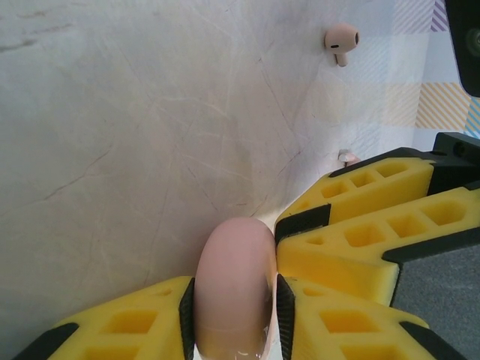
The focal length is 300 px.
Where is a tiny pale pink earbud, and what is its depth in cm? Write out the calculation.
Pixel: (342, 37)
Opposite edges: (326, 35), (352, 49)
Apparent size = sqrt((352 - 326)^2 + (49 - 35)^2) = 30 px
Real size ≈ 1.5 cm
Distance = focal length * real size / apparent size = 300 * 1.5 / 30 = 15.0 cm
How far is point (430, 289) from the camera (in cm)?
7.7
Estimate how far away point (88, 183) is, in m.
0.066
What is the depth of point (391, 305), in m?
0.079
